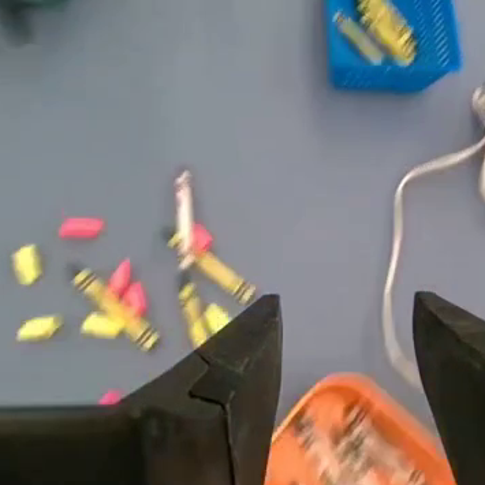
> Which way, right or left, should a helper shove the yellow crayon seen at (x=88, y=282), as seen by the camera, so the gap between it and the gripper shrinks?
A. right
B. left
A.
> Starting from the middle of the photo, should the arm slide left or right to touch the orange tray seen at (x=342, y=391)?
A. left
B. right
B.
